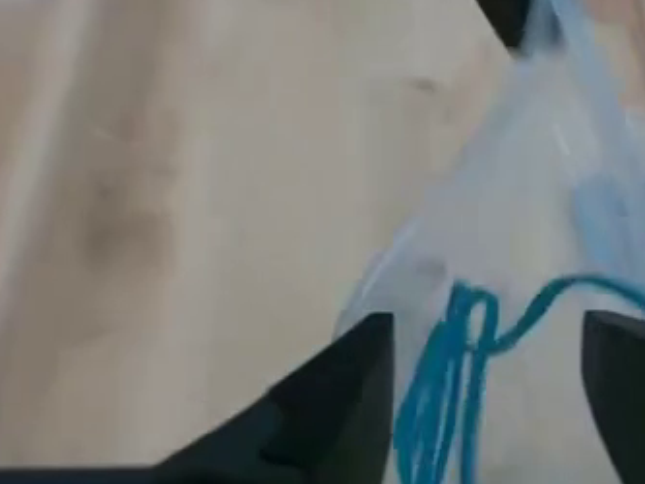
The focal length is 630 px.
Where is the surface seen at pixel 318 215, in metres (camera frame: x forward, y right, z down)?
(0.317, -0.001, -0.013)

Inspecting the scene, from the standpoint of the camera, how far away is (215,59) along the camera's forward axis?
365 millimetres

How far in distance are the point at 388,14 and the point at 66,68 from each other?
0.600 feet

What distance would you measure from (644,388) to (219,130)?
0.959ft

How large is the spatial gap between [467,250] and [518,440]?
92 millimetres

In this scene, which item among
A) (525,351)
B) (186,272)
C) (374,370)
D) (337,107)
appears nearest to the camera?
(374,370)

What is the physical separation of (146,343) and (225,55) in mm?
168

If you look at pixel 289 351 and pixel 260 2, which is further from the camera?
pixel 260 2

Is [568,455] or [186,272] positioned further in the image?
[186,272]

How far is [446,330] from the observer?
0.286m

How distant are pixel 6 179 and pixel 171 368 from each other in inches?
5.29

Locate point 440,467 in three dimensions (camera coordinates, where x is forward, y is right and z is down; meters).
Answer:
(0.261, 0.050, 0.095)

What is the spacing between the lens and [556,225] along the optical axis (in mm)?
305

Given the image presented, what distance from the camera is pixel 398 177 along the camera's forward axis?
0.323 m

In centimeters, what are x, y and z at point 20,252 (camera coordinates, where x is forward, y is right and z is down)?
(32.0, -13.9, 0.5)

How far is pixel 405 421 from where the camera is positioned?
0.885ft

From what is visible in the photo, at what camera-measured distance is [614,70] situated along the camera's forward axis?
1.134 feet

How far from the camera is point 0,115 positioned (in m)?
0.357

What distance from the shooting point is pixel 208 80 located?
359 mm

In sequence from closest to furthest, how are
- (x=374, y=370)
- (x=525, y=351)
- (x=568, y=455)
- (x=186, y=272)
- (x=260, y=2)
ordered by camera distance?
(x=374, y=370) → (x=568, y=455) → (x=525, y=351) → (x=186, y=272) → (x=260, y=2)

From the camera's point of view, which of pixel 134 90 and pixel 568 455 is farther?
pixel 134 90

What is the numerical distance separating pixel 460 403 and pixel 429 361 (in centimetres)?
2.3

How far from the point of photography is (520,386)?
272mm
